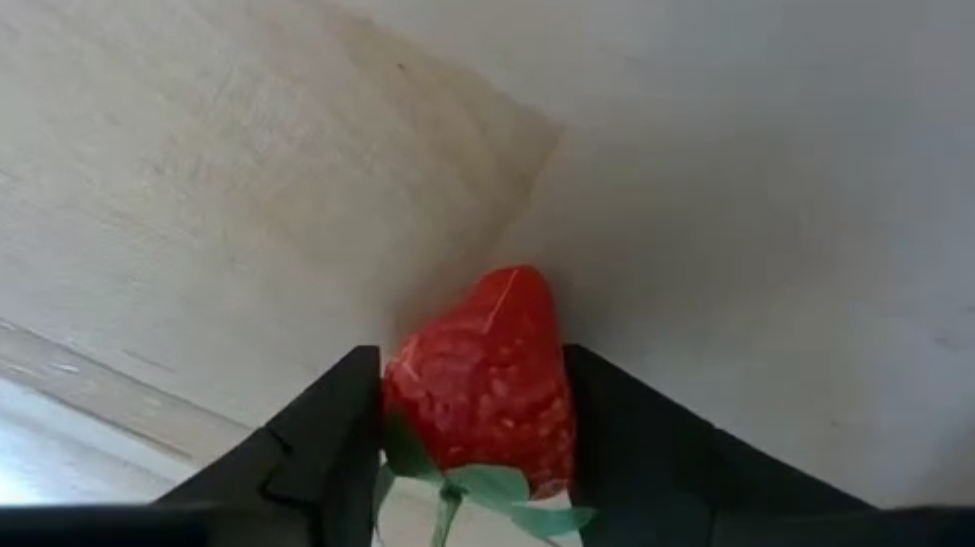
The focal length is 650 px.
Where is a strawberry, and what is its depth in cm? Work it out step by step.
Pixel: (476, 372)
Endpoints: (387, 446), (572, 415)
Size in the image = sqrt((572 - 387)^2 + (446 - 415)^2) = 188 px
Physical size: about 2.7 cm
Distance = focal length * physical size / size in the image = 650 * 2.7 / 188 = 9.3 cm
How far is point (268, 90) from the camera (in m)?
0.099
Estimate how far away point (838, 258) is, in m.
0.104
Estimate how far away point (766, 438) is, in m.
0.115
